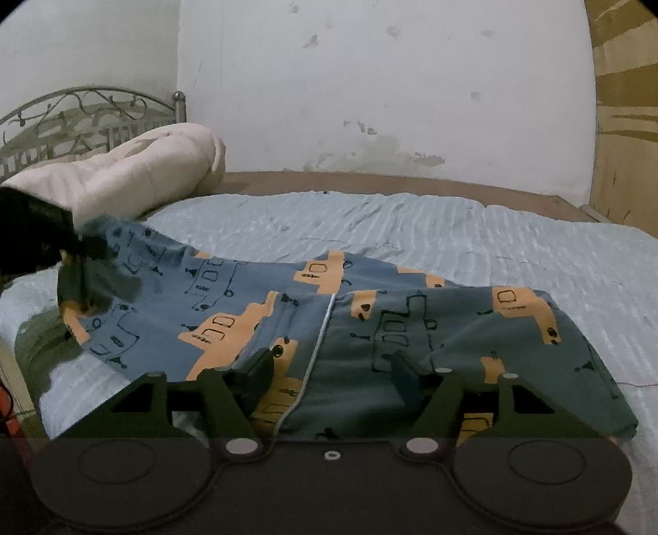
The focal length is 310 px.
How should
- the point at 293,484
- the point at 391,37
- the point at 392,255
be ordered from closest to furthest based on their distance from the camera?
the point at 293,484
the point at 392,255
the point at 391,37

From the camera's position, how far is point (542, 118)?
97.4 centimetres

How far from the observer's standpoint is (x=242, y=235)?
443 millimetres

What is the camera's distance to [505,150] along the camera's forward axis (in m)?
1.11

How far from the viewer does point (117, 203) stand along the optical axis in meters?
0.53

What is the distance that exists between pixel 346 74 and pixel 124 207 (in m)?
1.18

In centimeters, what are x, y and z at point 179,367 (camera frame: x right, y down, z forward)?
(-9.0, 4.9, 16.0)

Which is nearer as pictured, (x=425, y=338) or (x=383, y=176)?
(x=425, y=338)

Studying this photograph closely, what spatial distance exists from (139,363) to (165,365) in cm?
1.9

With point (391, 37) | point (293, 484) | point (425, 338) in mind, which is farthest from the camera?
point (391, 37)

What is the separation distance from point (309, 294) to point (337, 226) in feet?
0.76

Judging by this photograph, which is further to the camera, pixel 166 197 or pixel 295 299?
pixel 166 197

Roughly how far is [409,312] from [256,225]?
1.131 feet

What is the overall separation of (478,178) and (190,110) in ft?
5.70

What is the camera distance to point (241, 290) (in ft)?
0.86

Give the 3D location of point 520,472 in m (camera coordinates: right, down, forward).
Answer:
(0.035, 0.035, 0.041)

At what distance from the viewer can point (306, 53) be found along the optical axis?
122.5 centimetres

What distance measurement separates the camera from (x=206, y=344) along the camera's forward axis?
18.2cm

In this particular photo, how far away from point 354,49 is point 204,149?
0.89m

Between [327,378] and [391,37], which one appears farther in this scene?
[391,37]

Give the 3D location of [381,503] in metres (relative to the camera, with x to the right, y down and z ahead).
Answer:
(0.008, 0.036, 0.041)

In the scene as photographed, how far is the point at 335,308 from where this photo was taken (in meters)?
0.22

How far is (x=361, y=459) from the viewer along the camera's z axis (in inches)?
2.07
